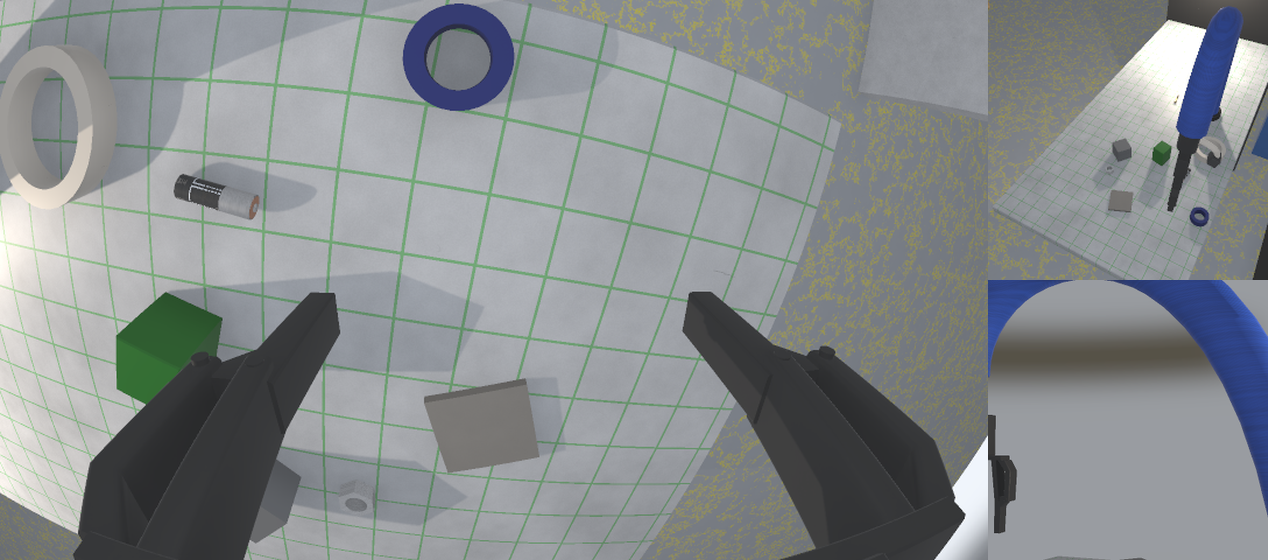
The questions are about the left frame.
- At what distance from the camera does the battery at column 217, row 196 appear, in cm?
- approx. 22.0cm
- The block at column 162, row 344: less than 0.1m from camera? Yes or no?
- no
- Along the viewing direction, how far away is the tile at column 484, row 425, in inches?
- approx. 11.8in
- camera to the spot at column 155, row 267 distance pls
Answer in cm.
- approx. 24.6cm
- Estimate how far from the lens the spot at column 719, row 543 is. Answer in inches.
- approx. 75.8in
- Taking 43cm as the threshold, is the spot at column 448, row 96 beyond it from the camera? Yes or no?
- no
